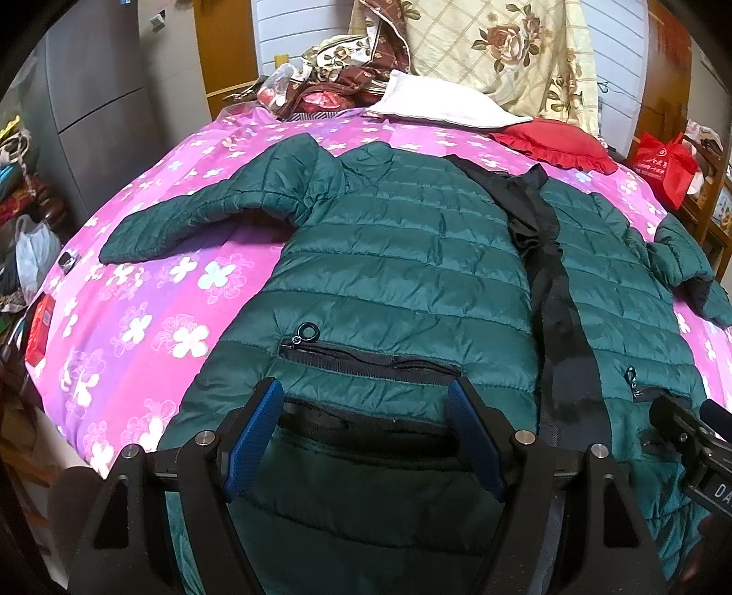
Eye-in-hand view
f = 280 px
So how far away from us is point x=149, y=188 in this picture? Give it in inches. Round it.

18 in

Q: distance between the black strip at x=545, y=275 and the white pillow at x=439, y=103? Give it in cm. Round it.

63 cm

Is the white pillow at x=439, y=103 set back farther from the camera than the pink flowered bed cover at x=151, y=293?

yes

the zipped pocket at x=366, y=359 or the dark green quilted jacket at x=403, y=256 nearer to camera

the zipped pocket

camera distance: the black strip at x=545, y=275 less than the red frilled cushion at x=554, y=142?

yes

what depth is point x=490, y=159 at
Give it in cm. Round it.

45 cm

